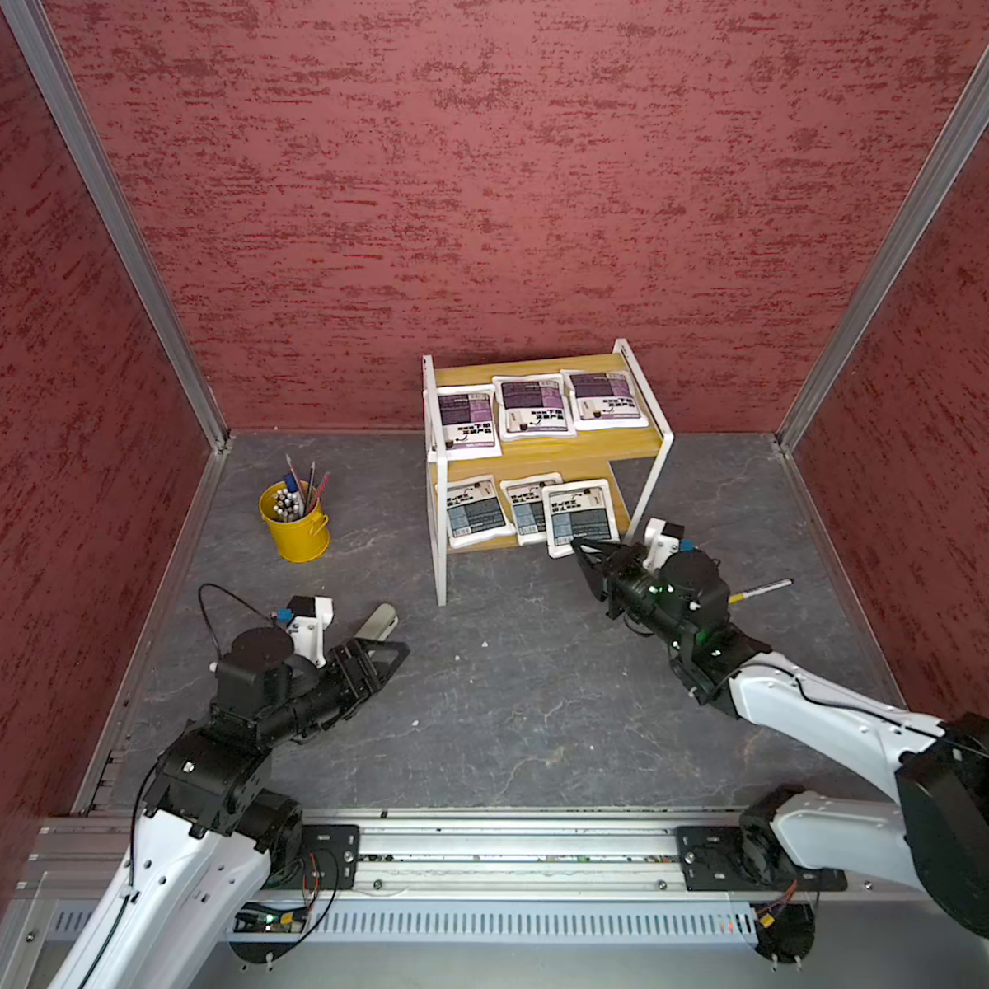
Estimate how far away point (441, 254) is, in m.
0.963
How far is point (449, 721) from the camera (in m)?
0.867
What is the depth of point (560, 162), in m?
0.848
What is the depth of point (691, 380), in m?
1.172
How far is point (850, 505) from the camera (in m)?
1.074
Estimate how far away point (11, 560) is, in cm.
72.0
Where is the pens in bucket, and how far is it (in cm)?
(295, 499), 100.0 cm
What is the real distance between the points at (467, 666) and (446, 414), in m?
0.398
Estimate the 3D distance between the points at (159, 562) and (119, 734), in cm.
29.8
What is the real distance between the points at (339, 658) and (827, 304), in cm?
99.1
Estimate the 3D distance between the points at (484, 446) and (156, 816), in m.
0.496
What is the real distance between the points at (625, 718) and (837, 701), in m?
0.389
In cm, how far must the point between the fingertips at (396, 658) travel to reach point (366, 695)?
10.3
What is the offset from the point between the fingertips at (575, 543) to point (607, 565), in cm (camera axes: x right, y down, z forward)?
2.3, 1.8, -10.2
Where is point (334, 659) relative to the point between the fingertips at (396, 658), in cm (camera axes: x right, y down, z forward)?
-5.5, -2.4, -9.0
